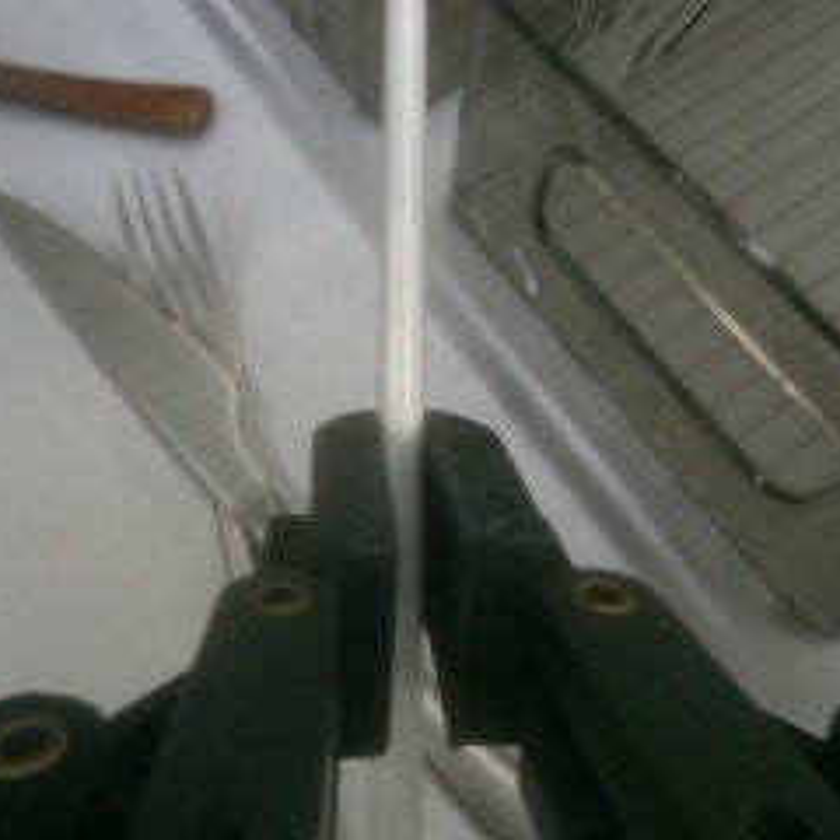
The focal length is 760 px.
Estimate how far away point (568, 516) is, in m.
0.188
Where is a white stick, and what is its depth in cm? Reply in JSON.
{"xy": [400, 383], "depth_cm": 8.6}
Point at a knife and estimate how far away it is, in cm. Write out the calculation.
Position in the image: (180, 390)
Edge pixels: (110, 372), (168, 322)
Size in pixels = √((168 − 110)² + (372 − 322)²) = 77 px
Real size ≈ 2.0 cm
Depth = focal length × real size / size in pixels = 760 × 2.0 / 77 = 19.7 cm
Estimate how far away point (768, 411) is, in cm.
14.3
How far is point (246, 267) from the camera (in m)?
0.213
